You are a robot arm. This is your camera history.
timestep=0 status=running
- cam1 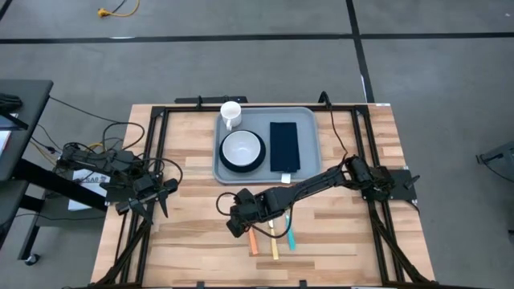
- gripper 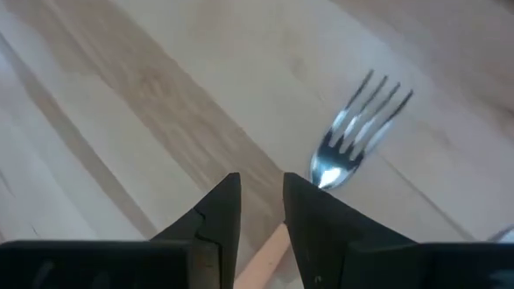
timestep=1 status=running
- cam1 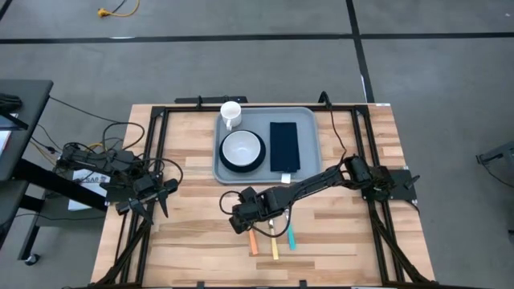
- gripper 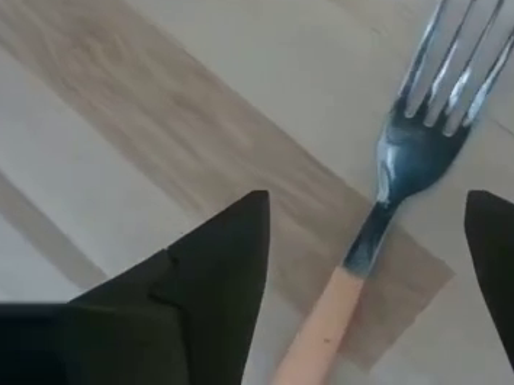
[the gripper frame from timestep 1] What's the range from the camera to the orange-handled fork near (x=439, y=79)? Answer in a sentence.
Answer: The z-distance from the camera to the orange-handled fork near (x=439, y=79) is 13.9 cm.
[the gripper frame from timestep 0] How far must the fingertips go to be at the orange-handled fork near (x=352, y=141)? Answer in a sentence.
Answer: The separation between the fingertips and the orange-handled fork near (x=352, y=141) measures 7.0 cm.
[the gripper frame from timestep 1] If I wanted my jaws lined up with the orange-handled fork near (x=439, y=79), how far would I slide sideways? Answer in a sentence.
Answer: The sideways correction needed to align the end effector with the orange-handled fork near (x=439, y=79) is 2.3 cm right.
